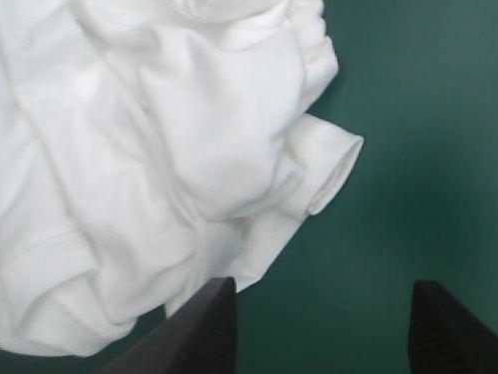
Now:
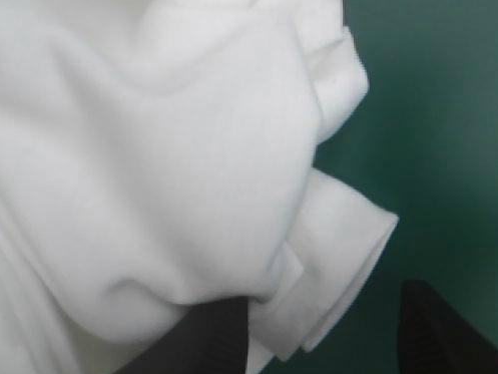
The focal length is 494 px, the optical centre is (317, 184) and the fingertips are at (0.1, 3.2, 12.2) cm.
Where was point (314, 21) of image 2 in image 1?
[308, 33]
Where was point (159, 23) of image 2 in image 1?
[231, 36]
